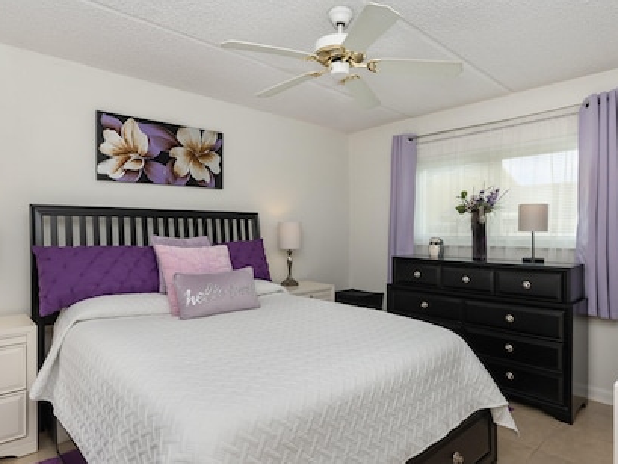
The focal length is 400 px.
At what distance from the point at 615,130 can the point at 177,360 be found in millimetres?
3168

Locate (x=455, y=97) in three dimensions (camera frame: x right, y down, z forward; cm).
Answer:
(129, -117, 348)

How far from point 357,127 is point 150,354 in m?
3.56

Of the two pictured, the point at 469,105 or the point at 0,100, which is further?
the point at 469,105

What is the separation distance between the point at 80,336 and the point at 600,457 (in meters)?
2.90

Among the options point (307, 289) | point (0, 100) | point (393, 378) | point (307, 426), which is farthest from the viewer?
point (307, 289)

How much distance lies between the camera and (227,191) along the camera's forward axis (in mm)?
3672

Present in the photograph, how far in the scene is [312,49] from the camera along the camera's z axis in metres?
2.56

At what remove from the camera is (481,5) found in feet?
6.70

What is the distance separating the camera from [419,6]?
2053 mm

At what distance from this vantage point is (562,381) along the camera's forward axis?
8.52 feet

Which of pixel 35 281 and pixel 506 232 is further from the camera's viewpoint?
pixel 506 232

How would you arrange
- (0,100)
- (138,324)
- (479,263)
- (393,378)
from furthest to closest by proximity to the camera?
(479,263), (0,100), (138,324), (393,378)

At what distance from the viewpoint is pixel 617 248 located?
2.75m

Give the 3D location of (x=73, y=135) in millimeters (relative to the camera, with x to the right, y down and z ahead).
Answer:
(-1652, -676, 2869)

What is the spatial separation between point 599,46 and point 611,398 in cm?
245

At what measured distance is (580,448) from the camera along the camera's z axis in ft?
7.49

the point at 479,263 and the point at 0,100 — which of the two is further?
the point at 479,263

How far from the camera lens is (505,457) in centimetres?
221

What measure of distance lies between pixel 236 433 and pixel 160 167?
261 cm

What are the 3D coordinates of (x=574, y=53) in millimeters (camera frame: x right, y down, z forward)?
(1753, -1169, 2592)

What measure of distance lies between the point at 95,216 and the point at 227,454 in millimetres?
2361

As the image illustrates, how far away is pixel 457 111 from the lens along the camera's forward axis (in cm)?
376
